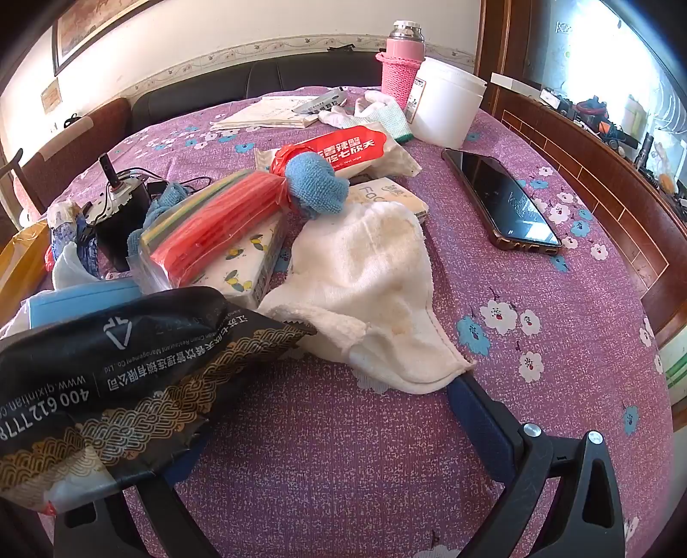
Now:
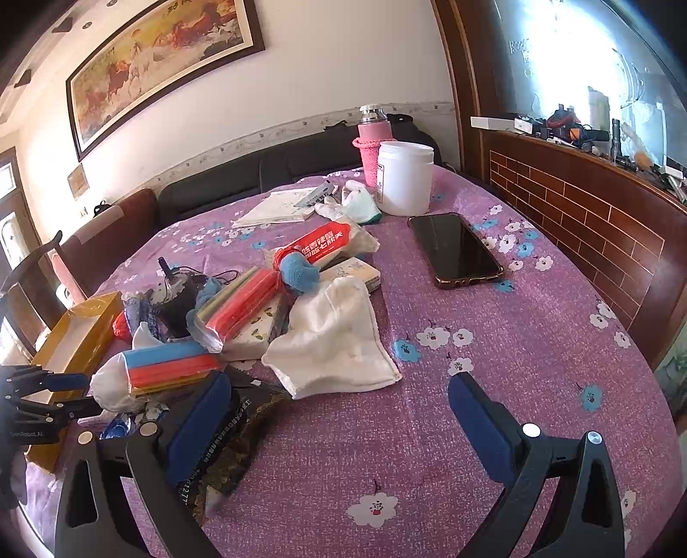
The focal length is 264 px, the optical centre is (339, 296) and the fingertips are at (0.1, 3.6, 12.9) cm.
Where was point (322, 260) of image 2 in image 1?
[341, 173]
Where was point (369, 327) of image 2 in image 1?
[424, 289]
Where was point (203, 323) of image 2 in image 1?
[149, 252]
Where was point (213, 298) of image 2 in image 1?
[170, 211]
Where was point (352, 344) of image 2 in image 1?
[402, 314]
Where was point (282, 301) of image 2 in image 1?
[279, 227]
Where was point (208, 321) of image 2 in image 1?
[156, 248]
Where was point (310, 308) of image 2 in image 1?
[336, 245]
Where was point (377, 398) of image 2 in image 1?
[436, 408]
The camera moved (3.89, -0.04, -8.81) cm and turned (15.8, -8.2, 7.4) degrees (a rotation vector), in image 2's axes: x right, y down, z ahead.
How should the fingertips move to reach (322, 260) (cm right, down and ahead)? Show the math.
Same point in image 1: (341, 173)
Lens distortion: small
Corrected for the turn = (341, 173) rotated by (-15.8, 8.2, -7.4) degrees = (367, 251)
Parallax in x = 367 - 322 = 45 px
Pixels from centre = 367 - 339 = 28 px
Depth = (focal length * move right - pixels from centre * move ahead) / parallax = (264 * 3.89 - 28 * (-8.81)) / 45 = (1026.96 - (-246.68)) / 45 = 1273.64 / 45 = 28.3 cm
Right of the camera = (x - centre x) * depth / focal length = (322 - 339) * 28.3 / 264 = -1.8 cm
Down from the camera = (y - centre y) * depth / focal length = (260 - 296) * 28.3 / 264 = -3.9 cm
Offset = (right, down, depth) - fingertips = (-1.8, -3.9, 28.3) - (0.1, 3.6, 12.9) = (-1.9, -7.5, 15.4) cm
Between the fingers? no
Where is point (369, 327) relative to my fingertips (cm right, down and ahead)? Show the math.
Same point in image 1: (424, 289)
Lens distortion: small
Corrected for the turn = (424, 289) rotated by (-15.8, 8.2, -7.4) degrees = (474, 350)
Parallax in x = 474 - 369 = 105 px
Pixels from centre = 474 - 339 = 135 px
Depth = (focal length * move right - pixels from centre * move ahead) / parallax = (264 * 3.89 - 135 * (-8.81)) / 105 = (1026.96 - (-1189.35)) / 105 = 2216.31 / 105 = 21.1 cm
Right of the camera = (x - centre x) * depth / focal length = (369 - 339) * 21.1 / 264 = 2.4 cm
Down from the camera = (y - centre y) * depth / focal length = (327 - 296) * 21.1 / 264 = 2.5 cm
Offset = (right, down, depth) - fingertips = (2.4, 2.5, 21.1) - (0.1, 3.6, 12.9) = (2.3, -1.1, 8.2) cm
Between the fingers? no
